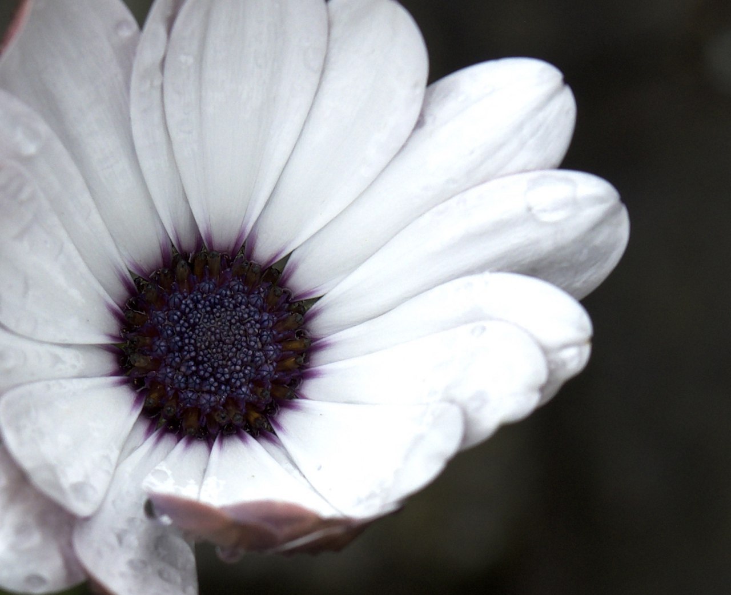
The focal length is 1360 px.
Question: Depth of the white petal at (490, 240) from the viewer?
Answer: I'd say 89 millimeters.

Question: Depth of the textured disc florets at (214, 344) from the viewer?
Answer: I'd say 98 millimeters.

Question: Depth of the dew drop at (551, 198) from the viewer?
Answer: I'd say 87 millimeters.

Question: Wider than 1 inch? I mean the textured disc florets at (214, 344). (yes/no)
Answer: no

